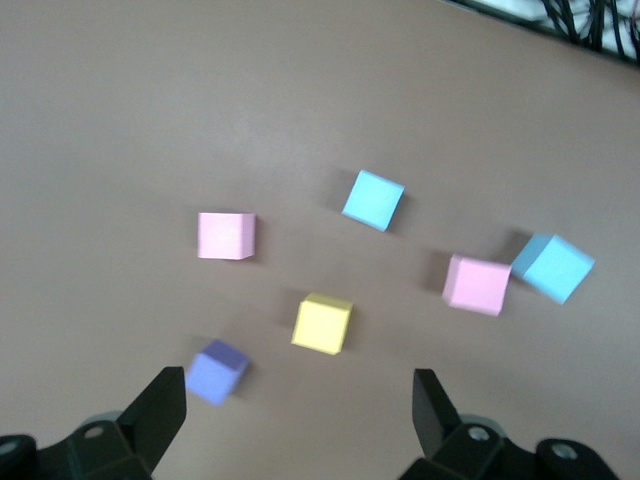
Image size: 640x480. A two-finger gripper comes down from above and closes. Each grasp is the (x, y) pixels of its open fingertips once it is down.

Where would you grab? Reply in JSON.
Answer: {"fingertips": [[546, 300], [549, 232]]}

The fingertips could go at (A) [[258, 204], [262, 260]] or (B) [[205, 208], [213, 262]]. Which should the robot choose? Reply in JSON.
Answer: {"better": "B", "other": "slips"}

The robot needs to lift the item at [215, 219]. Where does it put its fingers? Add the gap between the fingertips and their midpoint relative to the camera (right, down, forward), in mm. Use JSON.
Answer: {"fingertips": [[226, 207], [230, 262]], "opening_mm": 81, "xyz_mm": [-137, -13, 563]}

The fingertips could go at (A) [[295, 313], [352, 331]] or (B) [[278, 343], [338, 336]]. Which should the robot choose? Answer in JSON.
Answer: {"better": "A", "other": "finger_hits_object"}

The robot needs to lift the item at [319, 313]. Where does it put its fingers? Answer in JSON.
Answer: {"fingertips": [[295, 313], [352, 329]]}

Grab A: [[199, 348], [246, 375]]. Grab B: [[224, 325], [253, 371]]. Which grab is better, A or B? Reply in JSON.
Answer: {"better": "A", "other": "slips"}

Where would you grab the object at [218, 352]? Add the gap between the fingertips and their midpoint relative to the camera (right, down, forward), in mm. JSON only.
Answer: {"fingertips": [[199, 348], [237, 390]], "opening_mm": 84, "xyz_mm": [-157, 187, 579]}

